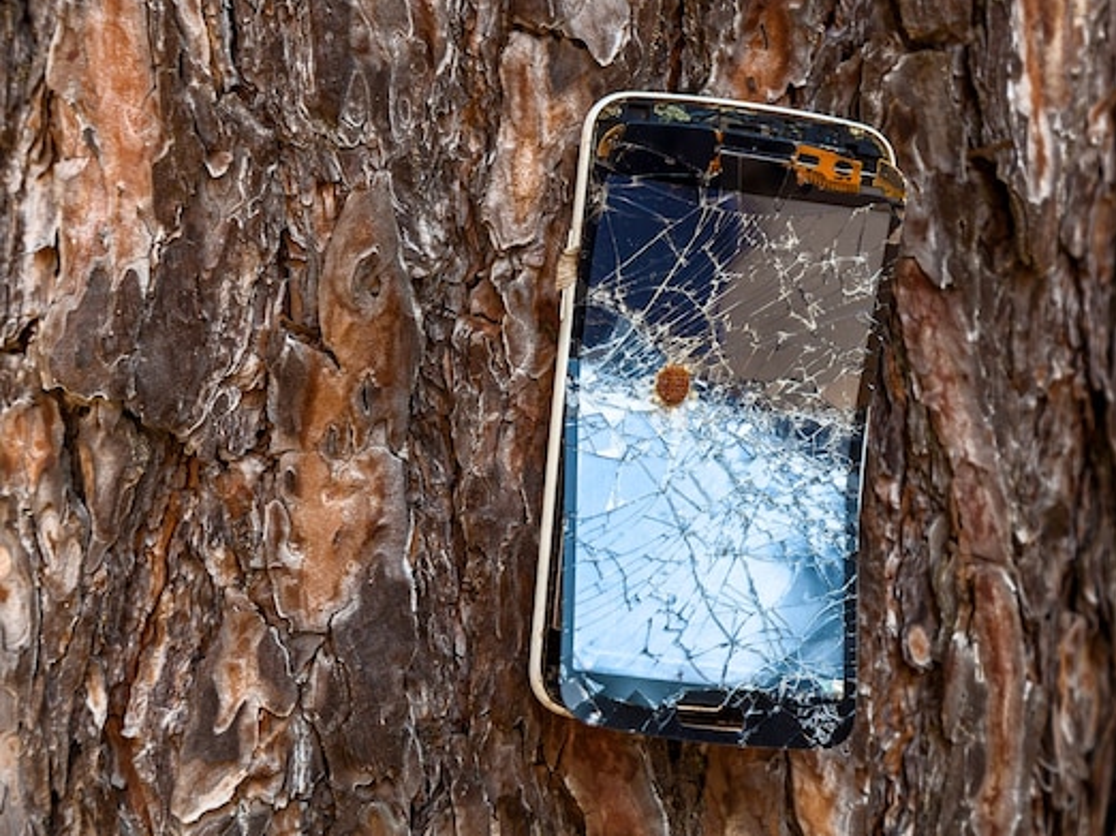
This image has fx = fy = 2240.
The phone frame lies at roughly 49 centimeters from the camera.
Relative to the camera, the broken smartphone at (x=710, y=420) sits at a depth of 50 centimeters.
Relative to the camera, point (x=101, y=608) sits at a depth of 49 centimeters.
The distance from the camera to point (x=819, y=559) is 51 centimeters.
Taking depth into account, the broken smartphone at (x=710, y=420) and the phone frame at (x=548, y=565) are 5 centimeters apart.
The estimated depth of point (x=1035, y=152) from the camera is 55 centimeters.
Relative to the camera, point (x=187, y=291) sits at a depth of 48 centimeters.
